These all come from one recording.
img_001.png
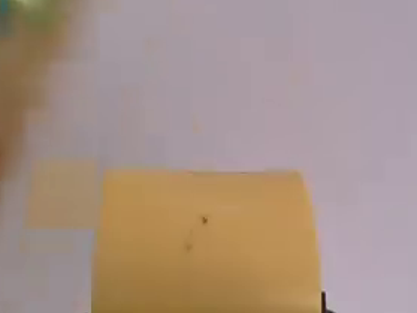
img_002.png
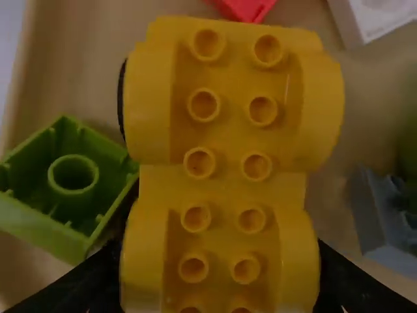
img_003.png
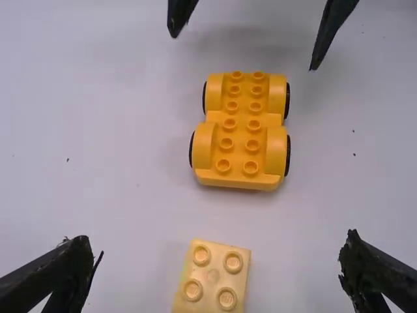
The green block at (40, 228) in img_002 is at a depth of 7 cm.
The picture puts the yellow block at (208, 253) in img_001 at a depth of 8 cm.
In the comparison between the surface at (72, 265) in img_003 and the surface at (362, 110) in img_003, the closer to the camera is the surface at (72, 265) in img_003.
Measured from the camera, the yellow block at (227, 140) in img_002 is 7 cm away.
